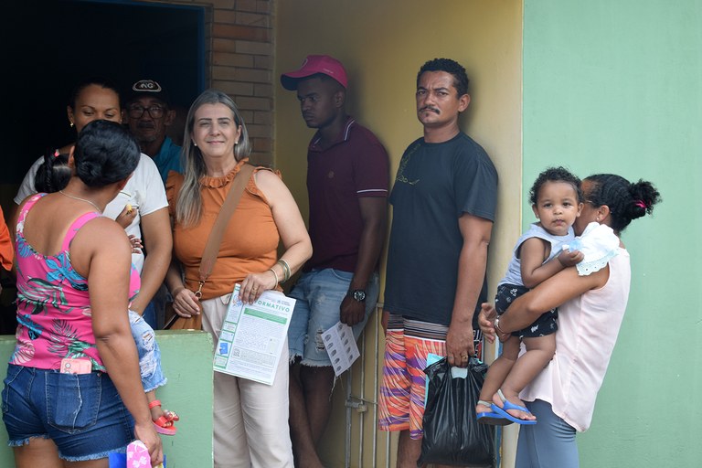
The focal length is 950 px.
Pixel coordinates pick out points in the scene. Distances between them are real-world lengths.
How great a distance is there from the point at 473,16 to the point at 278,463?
2389 mm

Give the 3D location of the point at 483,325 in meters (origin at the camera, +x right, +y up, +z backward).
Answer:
(0.57, -0.40, -4.08)

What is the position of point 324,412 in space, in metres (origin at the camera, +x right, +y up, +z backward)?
(-0.15, -1.04, -5.50)

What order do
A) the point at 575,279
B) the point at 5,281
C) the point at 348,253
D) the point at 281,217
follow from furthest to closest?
the point at 5,281, the point at 348,253, the point at 281,217, the point at 575,279

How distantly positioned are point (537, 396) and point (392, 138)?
2.09 m

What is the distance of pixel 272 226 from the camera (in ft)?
14.6

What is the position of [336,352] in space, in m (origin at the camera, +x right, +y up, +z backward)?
(-0.08, -0.66, -5.24)

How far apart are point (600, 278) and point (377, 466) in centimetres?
229

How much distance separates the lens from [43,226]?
123 inches

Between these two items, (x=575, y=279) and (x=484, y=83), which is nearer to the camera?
(x=575, y=279)

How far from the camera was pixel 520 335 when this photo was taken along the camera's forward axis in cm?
385

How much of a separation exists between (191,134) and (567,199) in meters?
1.85

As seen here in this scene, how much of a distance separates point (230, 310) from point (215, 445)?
72 centimetres

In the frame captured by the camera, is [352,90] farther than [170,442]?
Yes

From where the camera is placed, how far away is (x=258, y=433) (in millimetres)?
4453

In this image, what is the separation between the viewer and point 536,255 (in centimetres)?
377

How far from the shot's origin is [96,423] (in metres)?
3.10

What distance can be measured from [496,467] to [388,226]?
148 centimetres

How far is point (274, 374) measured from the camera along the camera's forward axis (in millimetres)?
4355

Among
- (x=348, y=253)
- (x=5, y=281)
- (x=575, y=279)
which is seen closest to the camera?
(x=575, y=279)

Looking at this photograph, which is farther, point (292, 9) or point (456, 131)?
point (292, 9)

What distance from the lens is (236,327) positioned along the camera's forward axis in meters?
4.36

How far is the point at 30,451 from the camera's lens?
3213mm
